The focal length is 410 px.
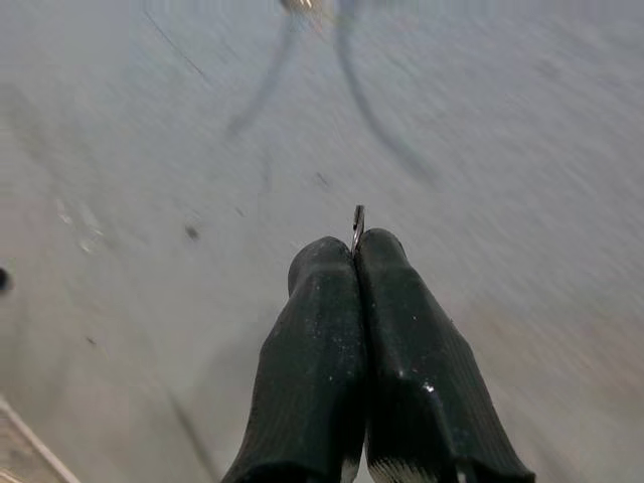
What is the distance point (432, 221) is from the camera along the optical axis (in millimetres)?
140

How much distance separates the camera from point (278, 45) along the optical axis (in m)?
0.149

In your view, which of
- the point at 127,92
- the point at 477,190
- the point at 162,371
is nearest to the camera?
the point at 477,190

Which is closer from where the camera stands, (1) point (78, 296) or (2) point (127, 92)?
(2) point (127, 92)

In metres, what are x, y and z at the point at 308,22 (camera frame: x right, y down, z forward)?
(-0.005, -0.074, 0.140)

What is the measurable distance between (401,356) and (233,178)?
14.5cm

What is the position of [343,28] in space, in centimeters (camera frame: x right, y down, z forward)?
(0.7, -6.9, 13.4)

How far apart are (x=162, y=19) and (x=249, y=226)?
0.097 metres

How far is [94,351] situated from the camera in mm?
396

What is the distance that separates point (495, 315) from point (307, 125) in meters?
0.096

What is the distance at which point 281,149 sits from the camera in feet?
0.543

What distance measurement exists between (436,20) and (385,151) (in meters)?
0.042

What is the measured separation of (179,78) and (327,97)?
3.09 inches

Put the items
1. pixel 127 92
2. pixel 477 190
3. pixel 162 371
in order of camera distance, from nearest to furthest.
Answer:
pixel 477 190 < pixel 127 92 < pixel 162 371

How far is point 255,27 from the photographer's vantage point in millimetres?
151

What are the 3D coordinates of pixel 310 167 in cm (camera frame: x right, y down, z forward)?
(-0.5, -2.7, 16.1)

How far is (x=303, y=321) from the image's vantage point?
2.56 inches

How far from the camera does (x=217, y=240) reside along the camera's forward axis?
21.0cm

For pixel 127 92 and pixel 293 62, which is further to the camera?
pixel 127 92

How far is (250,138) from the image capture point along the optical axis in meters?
0.173

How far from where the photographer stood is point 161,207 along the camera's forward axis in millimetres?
229

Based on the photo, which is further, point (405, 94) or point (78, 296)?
point (78, 296)
